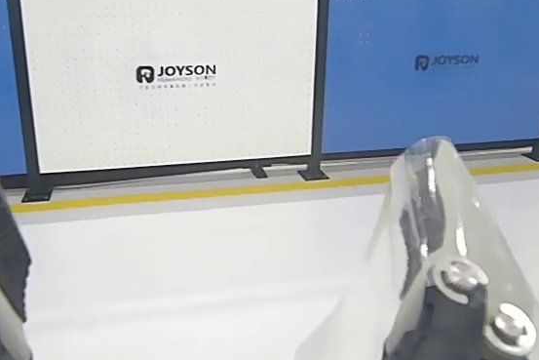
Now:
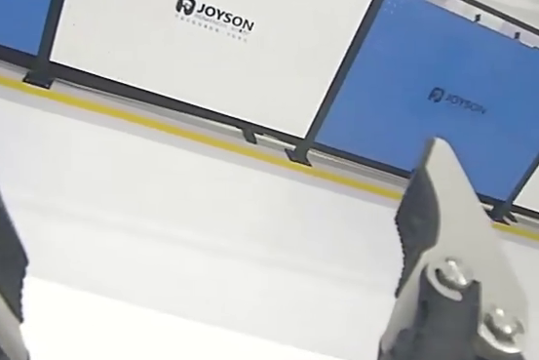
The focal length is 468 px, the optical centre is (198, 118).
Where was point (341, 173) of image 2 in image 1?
[361, 173]
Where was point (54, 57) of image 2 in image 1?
[43, 168]
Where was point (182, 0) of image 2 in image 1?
[141, 71]
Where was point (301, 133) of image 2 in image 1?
[306, 150]
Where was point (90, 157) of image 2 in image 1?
[101, 250]
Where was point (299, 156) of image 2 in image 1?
[313, 172]
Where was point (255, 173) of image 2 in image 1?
[269, 206]
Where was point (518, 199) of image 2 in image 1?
out of view
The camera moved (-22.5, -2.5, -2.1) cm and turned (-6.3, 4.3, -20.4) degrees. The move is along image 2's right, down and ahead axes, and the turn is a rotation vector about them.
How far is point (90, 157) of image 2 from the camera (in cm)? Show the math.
In image 1: (101, 250)
Lens distortion: small
Corrected for the turn = (101, 250) rotated by (6.3, -4.3, 20.4) degrees = (35, 151)
Disparity in x = 35 − 90 = -55 px
Pixels from centre = 35 − 198 = -163 px
Depth = (focal length × move right − pixels from centre × move ahead) ÷ disparity = (468 × (-22.5) − (-163) × (-2.1)) ÷ (-55) = (-10530 − 342.3) ÷ (-55) = -10872.3 ÷ (-55) = 197.7 cm
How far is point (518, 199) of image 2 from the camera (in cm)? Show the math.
In image 1: out of view, so can't triangulate
Depth by eye ≈ 299.9 cm
